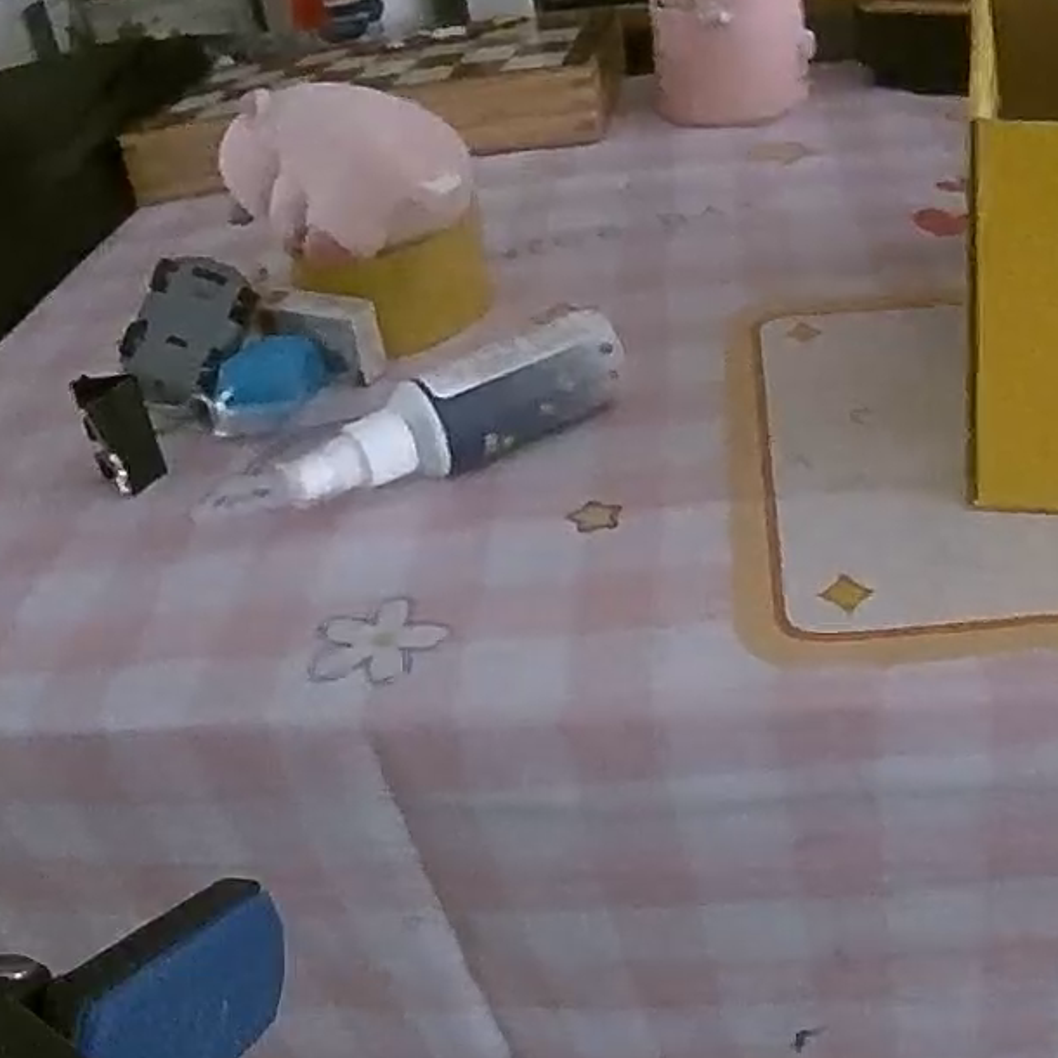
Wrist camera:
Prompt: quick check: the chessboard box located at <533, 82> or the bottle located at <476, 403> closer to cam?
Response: The bottle, I think.

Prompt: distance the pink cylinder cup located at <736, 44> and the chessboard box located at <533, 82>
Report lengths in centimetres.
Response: 11.0cm or so.

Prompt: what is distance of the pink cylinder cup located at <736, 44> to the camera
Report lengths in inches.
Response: Estimated at 25.7in.

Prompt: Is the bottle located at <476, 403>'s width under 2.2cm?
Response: No

